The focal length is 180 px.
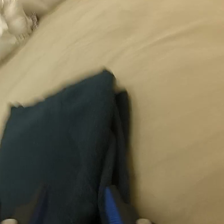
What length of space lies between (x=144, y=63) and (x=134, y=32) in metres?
0.121

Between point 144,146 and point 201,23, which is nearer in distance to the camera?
point 144,146

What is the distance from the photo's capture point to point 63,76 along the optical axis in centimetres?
36.6

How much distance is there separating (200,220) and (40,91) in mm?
388

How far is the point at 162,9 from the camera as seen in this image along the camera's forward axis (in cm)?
35.3

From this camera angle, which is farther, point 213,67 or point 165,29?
point 165,29

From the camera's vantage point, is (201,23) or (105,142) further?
(201,23)

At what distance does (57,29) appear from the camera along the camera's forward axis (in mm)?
734

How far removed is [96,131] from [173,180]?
8.8 centimetres

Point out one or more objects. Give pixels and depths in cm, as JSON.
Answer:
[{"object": "cloth", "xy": [63, 152], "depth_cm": 18.4}]

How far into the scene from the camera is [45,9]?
1497mm

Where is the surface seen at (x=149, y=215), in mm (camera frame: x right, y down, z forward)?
(35, 81, 124)

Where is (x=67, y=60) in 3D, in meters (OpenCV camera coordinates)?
(-0.103, -0.129, 0.413)

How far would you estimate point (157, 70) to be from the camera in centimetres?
23.9

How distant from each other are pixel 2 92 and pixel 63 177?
0.561 meters

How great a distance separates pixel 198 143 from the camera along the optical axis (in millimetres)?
148

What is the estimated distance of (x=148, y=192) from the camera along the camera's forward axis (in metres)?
0.140

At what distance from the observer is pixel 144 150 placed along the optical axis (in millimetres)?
170
